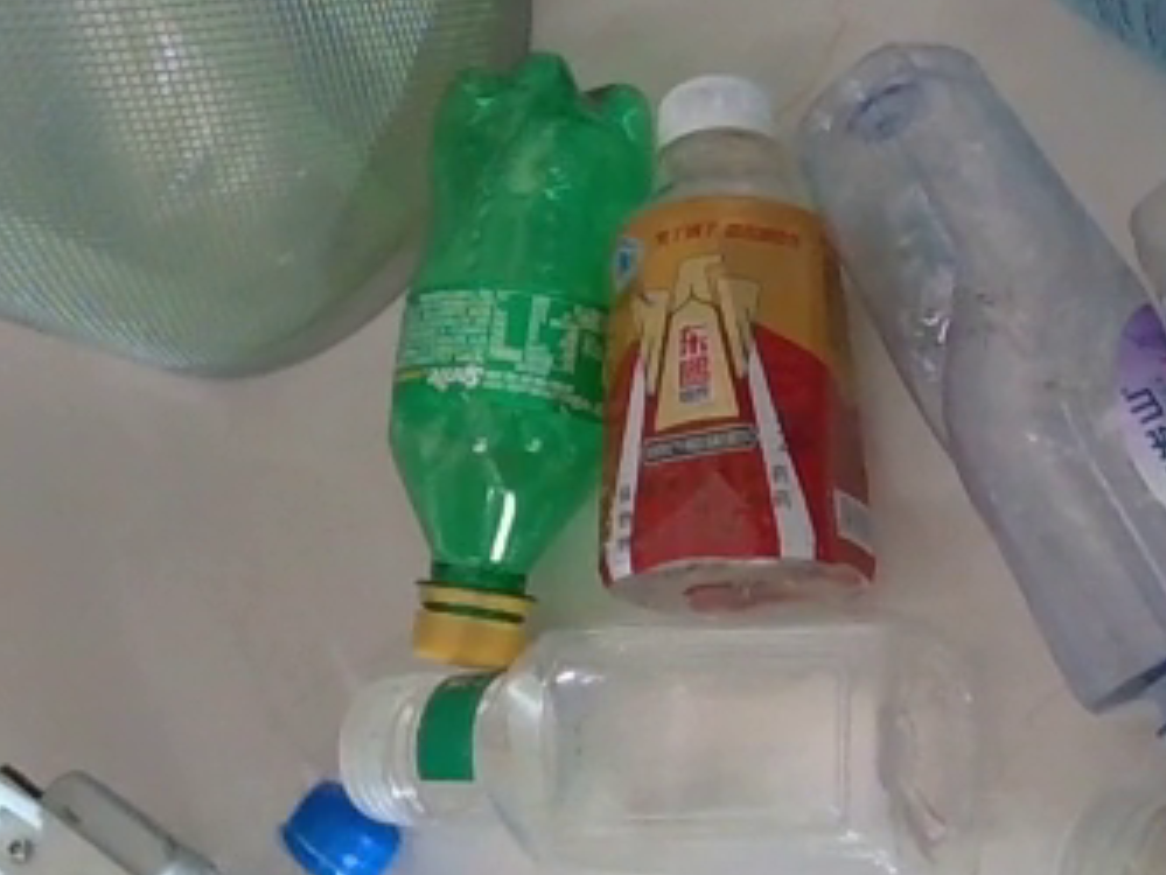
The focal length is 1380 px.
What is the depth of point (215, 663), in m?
0.45
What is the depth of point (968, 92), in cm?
31.1
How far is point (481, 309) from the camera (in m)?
0.35
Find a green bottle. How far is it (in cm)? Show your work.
Pixel: (544, 159)
Edges: (456, 666), (559, 59)
Size in pixels = sqrt((559 - 456)^2 + (666 - 59)^2) = 616 px
True size: about 16.2 cm
Depth = focal length * true size / size in pixels = 1380 * 16.2 / 616 = 36.3 cm
